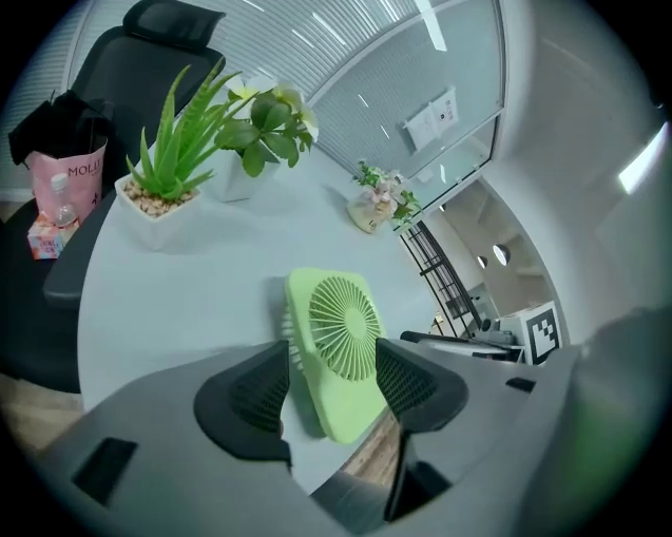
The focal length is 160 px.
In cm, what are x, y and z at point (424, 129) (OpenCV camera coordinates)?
(63.0, -98.2, 82.0)

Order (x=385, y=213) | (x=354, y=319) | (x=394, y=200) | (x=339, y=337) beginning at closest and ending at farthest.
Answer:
(x=339, y=337)
(x=354, y=319)
(x=394, y=200)
(x=385, y=213)

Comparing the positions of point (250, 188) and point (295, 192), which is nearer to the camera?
point (250, 188)

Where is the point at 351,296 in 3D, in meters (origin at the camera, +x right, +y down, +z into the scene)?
(0.018, 0.033, 0.183)

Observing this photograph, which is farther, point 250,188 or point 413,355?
point 250,188

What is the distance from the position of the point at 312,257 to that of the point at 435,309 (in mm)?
683

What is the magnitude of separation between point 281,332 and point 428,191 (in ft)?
7.371

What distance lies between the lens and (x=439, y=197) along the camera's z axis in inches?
74.76

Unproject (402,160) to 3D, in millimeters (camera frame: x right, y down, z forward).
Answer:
(534, -860, 1076)

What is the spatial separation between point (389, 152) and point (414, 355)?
4.274 ft

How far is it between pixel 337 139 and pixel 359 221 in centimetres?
68.4

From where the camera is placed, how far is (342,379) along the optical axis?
11.8cm

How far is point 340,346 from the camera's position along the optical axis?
0.442 ft

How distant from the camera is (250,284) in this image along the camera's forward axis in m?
0.140

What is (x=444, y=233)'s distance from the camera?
4668mm

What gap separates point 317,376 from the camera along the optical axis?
4.20 inches

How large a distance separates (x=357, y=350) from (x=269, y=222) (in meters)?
0.191

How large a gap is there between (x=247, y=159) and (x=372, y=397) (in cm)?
25.2

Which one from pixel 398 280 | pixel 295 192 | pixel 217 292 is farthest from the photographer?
pixel 398 280

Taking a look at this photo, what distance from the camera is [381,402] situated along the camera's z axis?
0.130 metres

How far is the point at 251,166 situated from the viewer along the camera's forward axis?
4.81 inches

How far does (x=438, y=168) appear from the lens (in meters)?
1.359

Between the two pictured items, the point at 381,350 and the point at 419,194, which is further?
the point at 419,194
